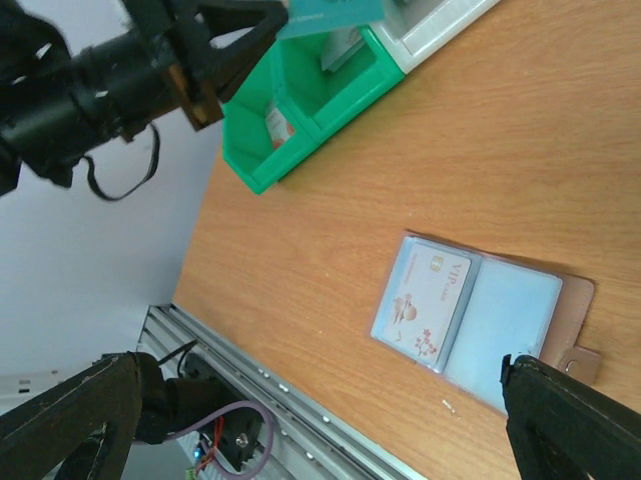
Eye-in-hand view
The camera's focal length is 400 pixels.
If a plate must go to the left of both the teal credit card seen at <310, 15> and the pale credit card seen at <428, 275> in the image, which one must it go beside, the teal credit card seen at <310, 15> or the pale credit card seen at <428, 275>?
A: the teal credit card
B: the pale credit card

A: the teal credit card

Would the centre of the photo get closer to the pale credit card seen at <428, 275> if the pale credit card seen at <428, 275> were nudged slightly leftward?
A: yes
B: no

A: yes

